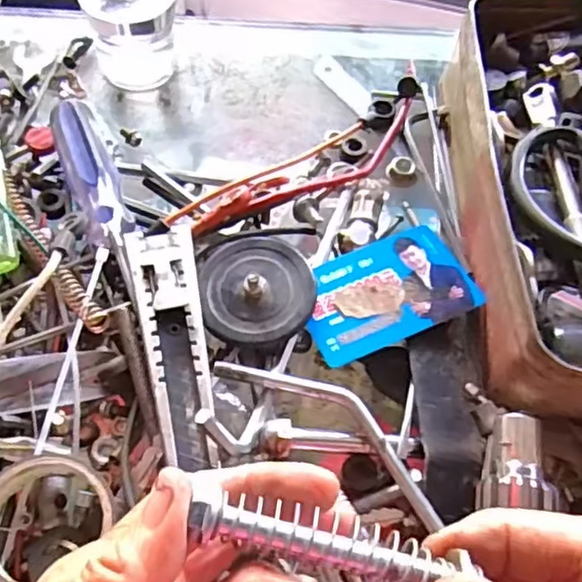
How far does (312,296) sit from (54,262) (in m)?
0.12

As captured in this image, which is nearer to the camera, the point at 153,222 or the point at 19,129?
the point at 153,222

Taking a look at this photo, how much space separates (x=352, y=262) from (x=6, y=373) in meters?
0.17

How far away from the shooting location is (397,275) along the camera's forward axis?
1.050ft

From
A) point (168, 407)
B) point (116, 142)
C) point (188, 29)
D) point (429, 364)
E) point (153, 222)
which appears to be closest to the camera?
point (168, 407)

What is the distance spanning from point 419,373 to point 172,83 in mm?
245

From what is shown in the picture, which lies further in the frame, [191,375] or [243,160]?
[243,160]

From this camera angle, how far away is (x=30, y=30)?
42.9cm

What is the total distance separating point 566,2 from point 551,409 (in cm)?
26.3

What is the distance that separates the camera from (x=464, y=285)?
12.50 inches

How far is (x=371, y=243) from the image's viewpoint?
332 millimetres

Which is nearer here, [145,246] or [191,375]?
[191,375]

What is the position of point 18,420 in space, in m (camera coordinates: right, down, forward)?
(-0.121, 0.057, 0.274)

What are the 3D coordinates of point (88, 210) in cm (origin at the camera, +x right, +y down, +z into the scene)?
(-10.3, -4.1, 31.3)

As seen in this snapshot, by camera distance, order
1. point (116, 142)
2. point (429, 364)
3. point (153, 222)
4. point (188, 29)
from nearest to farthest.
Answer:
point (429, 364), point (153, 222), point (116, 142), point (188, 29)

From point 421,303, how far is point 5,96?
282 mm

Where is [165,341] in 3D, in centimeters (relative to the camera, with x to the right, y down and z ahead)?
(-5.7, 2.3, 28.4)

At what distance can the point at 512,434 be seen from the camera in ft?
0.88

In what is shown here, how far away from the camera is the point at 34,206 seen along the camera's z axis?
1.088ft

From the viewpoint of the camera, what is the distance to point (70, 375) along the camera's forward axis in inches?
11.15

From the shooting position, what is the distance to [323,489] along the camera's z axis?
17.8cm

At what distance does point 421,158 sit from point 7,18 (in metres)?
0.30

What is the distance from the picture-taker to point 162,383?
27.1 cm
